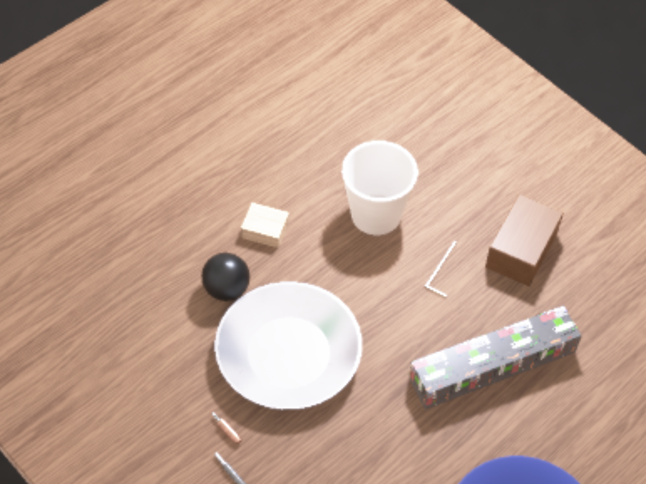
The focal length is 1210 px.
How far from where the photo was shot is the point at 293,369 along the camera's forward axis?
54.00 inches

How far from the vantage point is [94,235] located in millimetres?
1478

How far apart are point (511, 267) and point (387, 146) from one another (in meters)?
0.205

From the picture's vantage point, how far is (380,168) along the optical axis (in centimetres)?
148.1

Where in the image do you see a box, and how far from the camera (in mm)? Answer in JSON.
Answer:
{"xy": [494, 357], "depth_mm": 1343}

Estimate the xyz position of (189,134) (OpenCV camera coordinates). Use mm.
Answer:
(-170, -136, 1569)

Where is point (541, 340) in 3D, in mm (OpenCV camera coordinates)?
(246, 111, 1356)

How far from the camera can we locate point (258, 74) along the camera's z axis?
162.9 cm

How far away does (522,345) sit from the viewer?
1352 mm

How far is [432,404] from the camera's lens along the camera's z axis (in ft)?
4.412

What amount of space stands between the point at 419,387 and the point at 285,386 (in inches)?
5.94

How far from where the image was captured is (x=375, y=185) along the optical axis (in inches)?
59.11

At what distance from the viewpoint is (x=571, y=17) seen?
8.508 ft

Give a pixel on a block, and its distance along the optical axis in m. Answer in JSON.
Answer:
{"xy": [265, 225], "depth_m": 1.463}
